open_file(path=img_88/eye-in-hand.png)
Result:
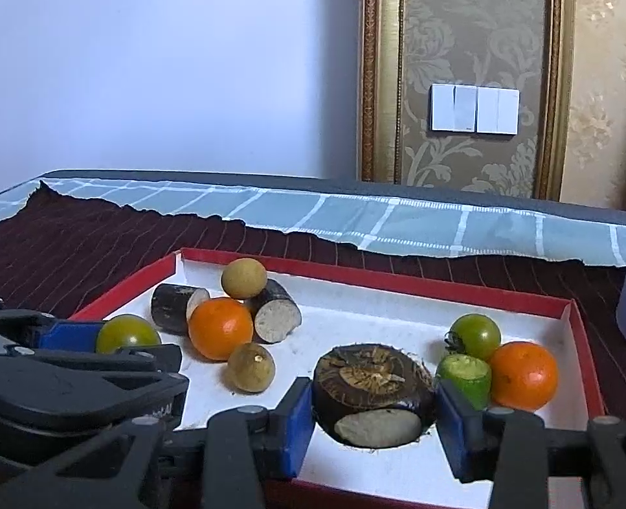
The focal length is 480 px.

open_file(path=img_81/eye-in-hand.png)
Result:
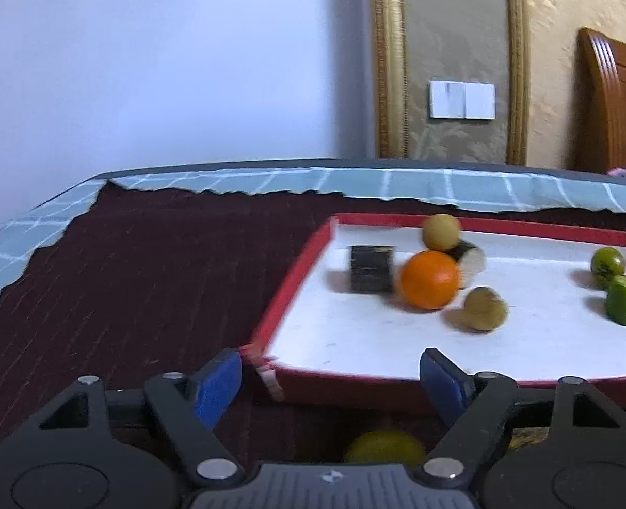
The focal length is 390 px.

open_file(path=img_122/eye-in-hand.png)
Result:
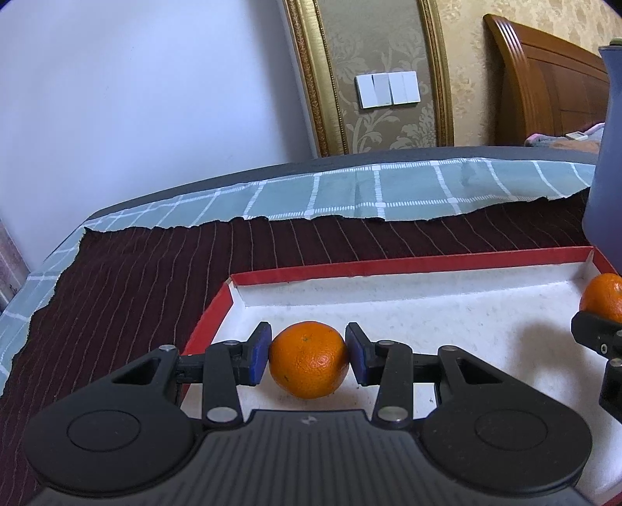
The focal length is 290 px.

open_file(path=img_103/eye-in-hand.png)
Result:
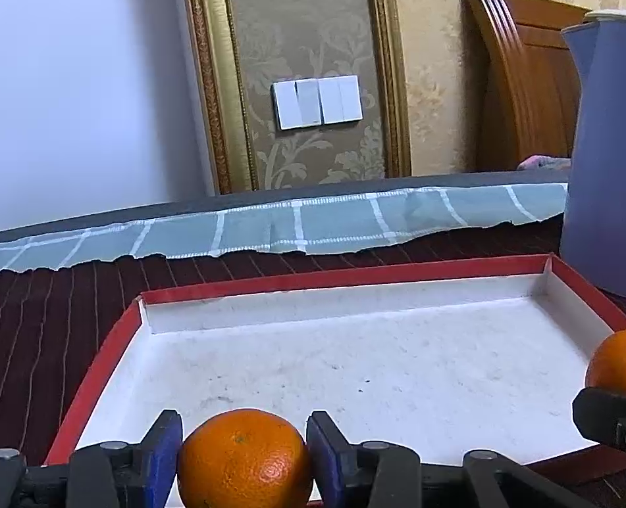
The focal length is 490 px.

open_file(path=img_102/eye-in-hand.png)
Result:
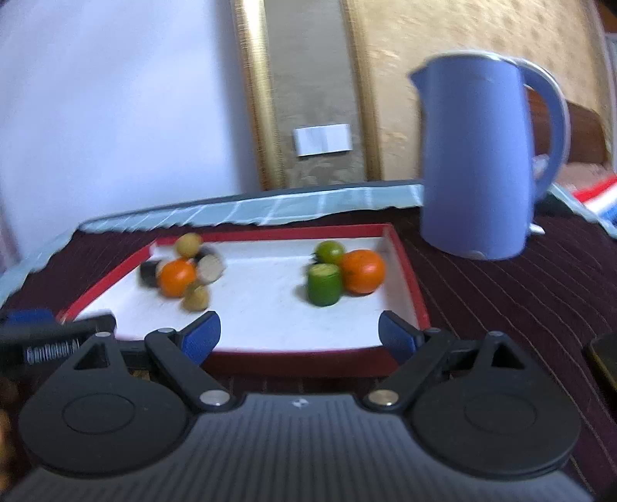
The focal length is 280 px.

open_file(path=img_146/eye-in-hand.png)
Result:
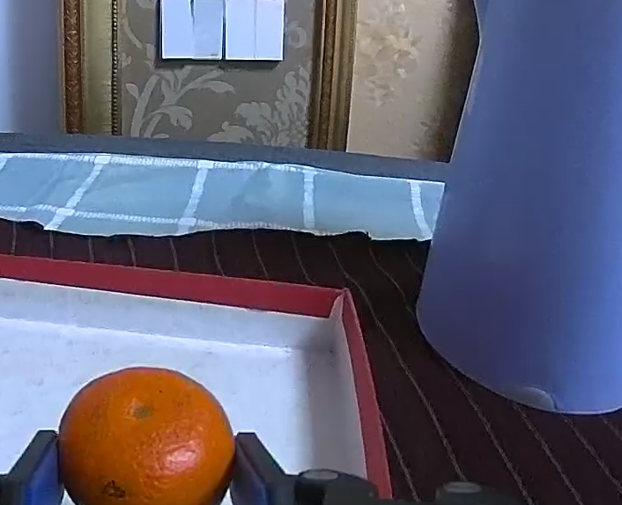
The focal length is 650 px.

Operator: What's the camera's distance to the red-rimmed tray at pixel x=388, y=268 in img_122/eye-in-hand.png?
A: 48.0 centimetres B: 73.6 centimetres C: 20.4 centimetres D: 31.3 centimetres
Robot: C
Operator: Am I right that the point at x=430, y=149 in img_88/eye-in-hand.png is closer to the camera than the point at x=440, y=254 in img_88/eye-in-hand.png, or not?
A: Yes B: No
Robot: B
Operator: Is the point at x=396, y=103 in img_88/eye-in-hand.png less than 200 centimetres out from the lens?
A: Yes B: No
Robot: A
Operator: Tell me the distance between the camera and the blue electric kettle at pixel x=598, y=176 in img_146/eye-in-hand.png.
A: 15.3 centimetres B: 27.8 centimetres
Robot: B
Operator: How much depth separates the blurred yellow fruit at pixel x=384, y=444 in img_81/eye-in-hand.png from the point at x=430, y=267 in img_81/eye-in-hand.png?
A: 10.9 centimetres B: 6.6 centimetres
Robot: A
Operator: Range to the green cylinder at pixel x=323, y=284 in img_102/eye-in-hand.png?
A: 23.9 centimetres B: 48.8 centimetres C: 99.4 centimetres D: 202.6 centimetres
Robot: A
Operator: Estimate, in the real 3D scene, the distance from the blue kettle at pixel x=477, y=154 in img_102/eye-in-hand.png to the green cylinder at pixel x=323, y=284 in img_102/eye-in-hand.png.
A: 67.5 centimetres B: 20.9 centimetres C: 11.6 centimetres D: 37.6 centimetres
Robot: B
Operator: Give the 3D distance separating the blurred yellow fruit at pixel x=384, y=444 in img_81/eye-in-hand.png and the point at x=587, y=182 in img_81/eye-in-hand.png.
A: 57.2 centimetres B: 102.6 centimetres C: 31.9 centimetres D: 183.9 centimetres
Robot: A
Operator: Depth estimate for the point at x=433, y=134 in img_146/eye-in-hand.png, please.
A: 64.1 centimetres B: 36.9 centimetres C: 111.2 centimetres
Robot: C
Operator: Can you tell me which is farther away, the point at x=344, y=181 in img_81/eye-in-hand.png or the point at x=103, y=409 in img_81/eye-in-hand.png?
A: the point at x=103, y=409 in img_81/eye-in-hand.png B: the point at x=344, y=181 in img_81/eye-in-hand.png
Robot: B
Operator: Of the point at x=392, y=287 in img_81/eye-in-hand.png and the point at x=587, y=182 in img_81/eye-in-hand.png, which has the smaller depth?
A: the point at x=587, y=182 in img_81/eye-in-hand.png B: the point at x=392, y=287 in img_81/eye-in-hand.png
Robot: B
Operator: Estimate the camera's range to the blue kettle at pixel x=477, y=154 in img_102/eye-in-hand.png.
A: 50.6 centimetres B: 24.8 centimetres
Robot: B
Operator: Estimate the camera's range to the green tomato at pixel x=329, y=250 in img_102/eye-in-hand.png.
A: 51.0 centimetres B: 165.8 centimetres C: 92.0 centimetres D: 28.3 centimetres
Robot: D
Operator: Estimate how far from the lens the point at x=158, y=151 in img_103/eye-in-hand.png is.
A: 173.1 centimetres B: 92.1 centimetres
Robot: B
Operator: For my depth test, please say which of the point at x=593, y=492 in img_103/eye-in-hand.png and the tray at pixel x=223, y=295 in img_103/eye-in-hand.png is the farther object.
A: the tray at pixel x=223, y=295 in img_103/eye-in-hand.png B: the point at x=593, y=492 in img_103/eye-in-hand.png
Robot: A
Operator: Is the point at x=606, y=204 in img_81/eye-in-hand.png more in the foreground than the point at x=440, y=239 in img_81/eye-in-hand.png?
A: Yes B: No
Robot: B
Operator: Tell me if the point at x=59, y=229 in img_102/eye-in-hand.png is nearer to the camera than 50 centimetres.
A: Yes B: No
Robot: B
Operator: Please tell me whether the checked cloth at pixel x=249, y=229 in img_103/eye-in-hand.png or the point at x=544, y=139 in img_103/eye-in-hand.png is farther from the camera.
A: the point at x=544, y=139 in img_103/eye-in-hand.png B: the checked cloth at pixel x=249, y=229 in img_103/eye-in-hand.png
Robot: A
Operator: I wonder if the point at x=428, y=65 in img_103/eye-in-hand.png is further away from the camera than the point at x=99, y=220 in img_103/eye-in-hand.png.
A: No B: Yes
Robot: B
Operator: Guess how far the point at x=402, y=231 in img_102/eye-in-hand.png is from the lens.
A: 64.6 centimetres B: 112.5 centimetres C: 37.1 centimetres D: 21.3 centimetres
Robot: C
